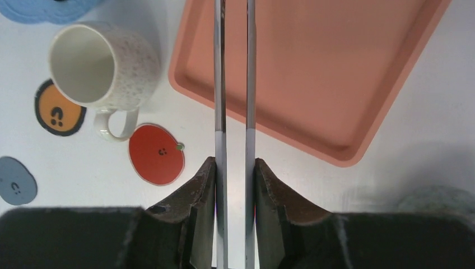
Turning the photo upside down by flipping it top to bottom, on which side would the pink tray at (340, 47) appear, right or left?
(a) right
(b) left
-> a
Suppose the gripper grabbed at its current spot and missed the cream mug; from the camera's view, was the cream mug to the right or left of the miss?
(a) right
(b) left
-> b
